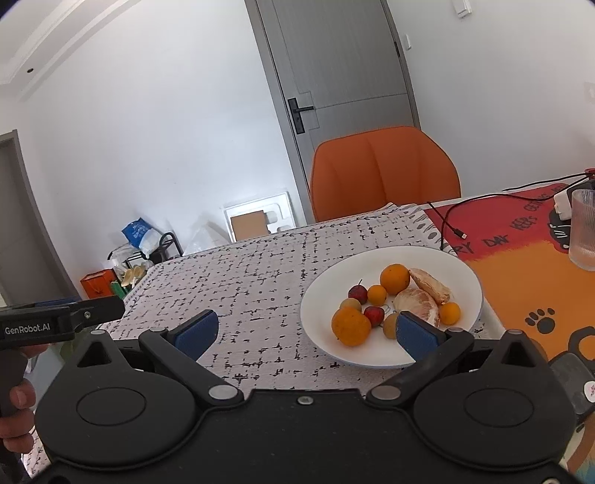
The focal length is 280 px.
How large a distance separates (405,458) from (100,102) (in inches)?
97.12

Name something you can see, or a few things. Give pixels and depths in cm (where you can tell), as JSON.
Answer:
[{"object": "patterned tablecloth", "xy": [260, 283], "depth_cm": 45.1}, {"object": "ribbed glass", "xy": [584, 231]}, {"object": "black cable", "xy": [445, 220]}, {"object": "white plate", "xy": [462, 268], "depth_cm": 29.1}, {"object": "red-orange mat", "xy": [520, 268], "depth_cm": 30.9}]

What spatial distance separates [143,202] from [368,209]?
1.784 m

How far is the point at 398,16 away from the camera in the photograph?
1183 millimetres

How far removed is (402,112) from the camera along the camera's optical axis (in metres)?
1.558

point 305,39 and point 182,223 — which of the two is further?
point 182,223

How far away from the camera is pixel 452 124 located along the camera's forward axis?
115.2cm

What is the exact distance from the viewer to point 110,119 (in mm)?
1566

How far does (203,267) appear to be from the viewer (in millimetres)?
571

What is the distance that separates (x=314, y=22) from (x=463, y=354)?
189.1 cm

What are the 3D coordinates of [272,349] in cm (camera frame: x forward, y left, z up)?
(31.1, 4.0, -12.1)

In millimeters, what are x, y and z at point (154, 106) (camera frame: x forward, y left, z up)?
(1557, 1065, 978)

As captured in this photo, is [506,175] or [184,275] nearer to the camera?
[184,275]

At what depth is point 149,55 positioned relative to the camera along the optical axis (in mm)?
1384

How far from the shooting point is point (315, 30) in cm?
134.3

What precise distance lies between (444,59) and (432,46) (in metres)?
0.121

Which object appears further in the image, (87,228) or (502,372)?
(87,228)

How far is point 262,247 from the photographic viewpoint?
1.933 feet
